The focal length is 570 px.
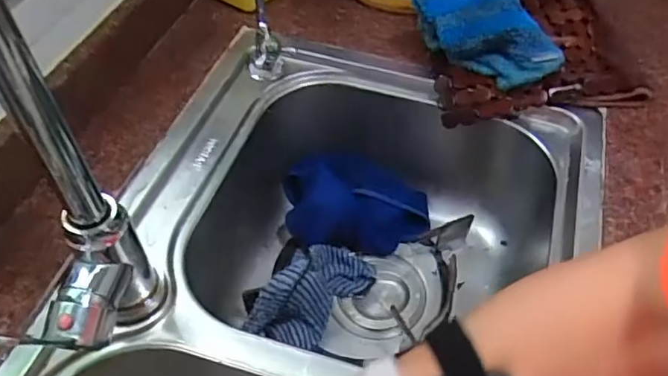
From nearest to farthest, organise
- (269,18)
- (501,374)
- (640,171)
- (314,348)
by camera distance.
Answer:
(501,374)
(640,171)
(314,348)
(269,18)

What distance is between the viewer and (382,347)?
59.2 centimetres

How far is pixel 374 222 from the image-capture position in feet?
2.131

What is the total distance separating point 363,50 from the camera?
62.4 centimetres

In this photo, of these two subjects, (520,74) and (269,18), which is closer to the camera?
(520,74)

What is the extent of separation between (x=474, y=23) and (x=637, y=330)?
1.241 feet

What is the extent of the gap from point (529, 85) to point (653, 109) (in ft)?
0.426

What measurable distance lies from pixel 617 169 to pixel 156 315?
1.383ft

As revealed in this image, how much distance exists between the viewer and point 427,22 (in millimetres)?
587

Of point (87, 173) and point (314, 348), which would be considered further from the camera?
point (314, 348)

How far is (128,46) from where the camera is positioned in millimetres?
566

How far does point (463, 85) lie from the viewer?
589 mm

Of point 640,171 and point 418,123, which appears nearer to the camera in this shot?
point 640,171

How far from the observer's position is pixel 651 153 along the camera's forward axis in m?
0.534

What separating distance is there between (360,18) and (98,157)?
12.65 inches

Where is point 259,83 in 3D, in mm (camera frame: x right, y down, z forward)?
(-77, -108, 603)

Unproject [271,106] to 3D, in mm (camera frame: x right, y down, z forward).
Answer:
(-65, -85, 606)

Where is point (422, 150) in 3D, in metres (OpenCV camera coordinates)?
(0.099, -0.042, 0.640)

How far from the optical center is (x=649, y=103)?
57.2cm

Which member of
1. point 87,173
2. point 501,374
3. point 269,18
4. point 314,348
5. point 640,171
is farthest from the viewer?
point 269,18

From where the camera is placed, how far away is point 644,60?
24.22 inches

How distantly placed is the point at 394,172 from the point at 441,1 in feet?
0.654

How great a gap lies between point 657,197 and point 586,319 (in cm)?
29.4
